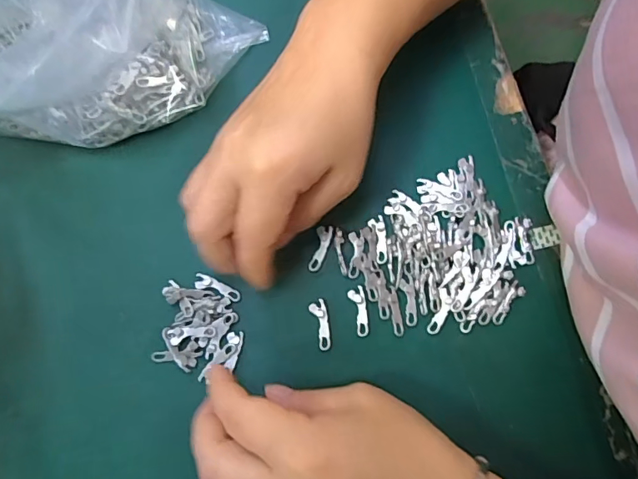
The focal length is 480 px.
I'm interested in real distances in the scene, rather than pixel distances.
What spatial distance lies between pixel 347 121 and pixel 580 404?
212mm

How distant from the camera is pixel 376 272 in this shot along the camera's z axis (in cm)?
28.5

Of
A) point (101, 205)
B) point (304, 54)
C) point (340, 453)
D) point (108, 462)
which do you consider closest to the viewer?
point (340, 453)

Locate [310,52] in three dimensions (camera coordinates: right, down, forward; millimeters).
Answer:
(-4, -90, 231)

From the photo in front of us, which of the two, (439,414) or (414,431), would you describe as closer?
(414,431)

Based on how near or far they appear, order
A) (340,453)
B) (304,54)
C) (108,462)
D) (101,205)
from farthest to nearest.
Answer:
(101,205), (108,462), (304,54), (340,453)

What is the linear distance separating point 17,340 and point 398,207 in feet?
0.783

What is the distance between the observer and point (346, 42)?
227 millimetres

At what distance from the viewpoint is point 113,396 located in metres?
0.275

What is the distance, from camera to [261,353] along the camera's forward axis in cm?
27.7

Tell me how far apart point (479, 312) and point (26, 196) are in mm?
287

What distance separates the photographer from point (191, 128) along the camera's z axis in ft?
1.002

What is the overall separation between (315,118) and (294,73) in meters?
0.028

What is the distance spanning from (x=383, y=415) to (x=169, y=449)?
128mm

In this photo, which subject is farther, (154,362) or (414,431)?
(154,362)

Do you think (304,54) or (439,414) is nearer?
(304,54)

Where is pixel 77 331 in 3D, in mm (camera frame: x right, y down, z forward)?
(-142, 54, 282)

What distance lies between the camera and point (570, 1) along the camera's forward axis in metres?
1.103

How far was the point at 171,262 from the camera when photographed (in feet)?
0.949

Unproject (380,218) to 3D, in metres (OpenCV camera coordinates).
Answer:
(0.038, -0.013, 0.290)

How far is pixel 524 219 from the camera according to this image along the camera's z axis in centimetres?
29.1

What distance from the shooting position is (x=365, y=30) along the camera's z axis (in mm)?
227

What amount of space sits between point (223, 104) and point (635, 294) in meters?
0.253
